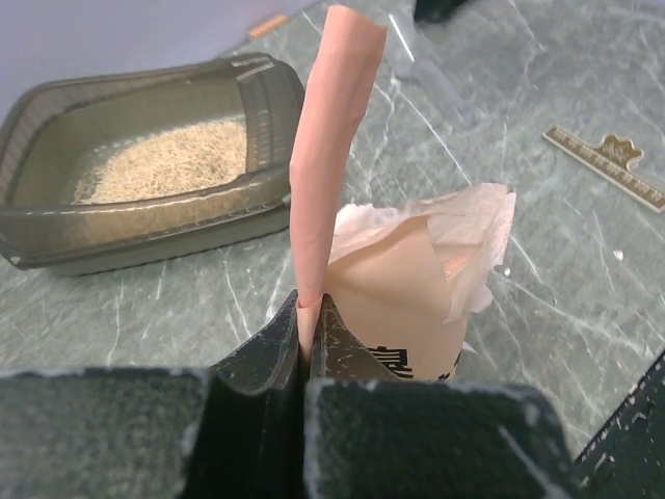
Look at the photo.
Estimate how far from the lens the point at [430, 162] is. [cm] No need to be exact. 49
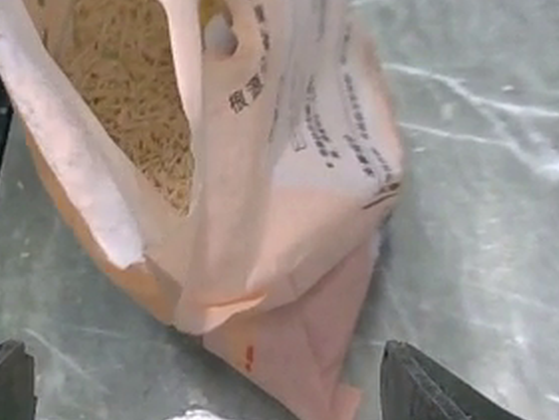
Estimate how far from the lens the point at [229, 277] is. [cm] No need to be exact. 21
